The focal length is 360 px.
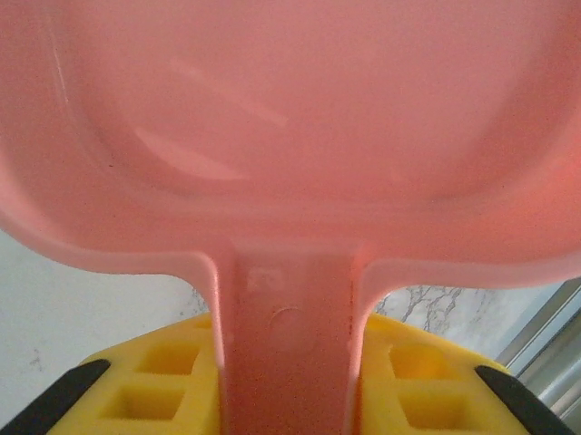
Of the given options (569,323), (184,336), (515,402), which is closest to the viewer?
(515,402)

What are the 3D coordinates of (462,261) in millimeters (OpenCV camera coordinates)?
(30, 8, 62)

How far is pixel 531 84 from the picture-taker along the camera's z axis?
0.084 metres

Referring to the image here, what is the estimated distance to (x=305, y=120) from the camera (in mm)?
91

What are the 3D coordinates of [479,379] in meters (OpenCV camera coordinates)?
(0.035, 0.030, 0.064)

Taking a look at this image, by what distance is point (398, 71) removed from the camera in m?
0.086

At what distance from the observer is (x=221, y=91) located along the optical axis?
9.1cm

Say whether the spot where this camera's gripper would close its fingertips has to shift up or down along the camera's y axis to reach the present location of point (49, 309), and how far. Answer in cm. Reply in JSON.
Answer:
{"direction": "down", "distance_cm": 2.3}

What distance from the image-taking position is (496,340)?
0.181 metres

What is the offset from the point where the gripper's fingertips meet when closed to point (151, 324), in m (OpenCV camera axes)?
(-0.078, 0.031, 0.101)

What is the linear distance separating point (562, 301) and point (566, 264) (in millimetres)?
143

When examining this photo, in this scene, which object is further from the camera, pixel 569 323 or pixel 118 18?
pixel 569 323

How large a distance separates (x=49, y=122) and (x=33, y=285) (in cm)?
15.1

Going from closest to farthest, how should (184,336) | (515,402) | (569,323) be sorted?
(515,402) → (184,336) → (569,323)

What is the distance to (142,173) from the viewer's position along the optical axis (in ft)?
0.316

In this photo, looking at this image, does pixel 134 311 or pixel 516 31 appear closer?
pixel 516 31

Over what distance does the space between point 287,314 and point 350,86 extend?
5.7 centimetres

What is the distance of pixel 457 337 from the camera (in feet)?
0.602

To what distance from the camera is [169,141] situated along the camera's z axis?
0.094 m

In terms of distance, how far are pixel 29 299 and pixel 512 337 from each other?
0.261 m

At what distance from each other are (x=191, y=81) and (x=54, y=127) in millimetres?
36

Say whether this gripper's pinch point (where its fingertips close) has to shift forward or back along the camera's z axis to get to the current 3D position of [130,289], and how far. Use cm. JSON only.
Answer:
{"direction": "forward", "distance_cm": 9.6}

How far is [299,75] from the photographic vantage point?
0.088 meters

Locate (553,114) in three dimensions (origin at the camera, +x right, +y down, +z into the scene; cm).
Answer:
(6.3, -2.4, 8.4)

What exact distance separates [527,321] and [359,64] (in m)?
0.162

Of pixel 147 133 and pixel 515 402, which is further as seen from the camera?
pixel 147 133

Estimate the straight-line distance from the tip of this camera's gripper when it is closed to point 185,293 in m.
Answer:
0.110
